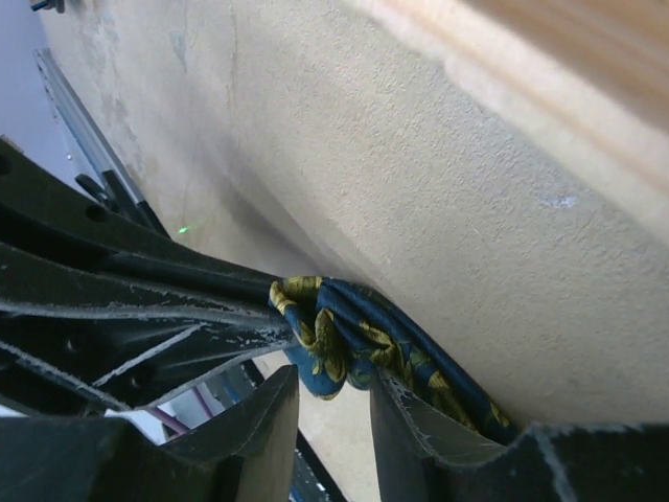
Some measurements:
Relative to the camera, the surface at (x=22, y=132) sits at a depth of 22.4 inches.
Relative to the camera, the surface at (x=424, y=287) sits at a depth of 5.3 inches.
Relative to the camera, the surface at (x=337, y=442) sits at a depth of 9.6 inches.
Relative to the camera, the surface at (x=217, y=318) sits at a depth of 6.0 inches.
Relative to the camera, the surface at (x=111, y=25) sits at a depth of 11.3 inches.
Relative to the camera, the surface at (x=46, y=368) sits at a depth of 6.0 inches.
